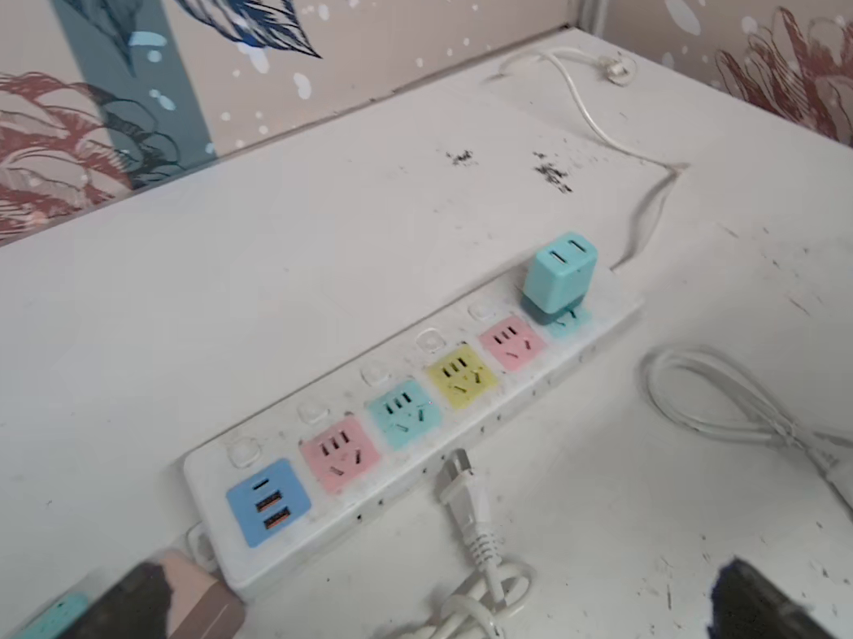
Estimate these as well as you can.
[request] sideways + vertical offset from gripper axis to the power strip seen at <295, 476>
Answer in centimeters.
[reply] left 7.2 / down 13.3
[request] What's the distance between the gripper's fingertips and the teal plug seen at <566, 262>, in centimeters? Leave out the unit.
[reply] 26.6
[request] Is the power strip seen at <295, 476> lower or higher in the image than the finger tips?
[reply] higher
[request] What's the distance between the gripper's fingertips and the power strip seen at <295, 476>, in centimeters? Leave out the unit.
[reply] 21.6
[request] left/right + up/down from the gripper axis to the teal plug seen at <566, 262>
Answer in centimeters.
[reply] right 8.5 / down 6.0
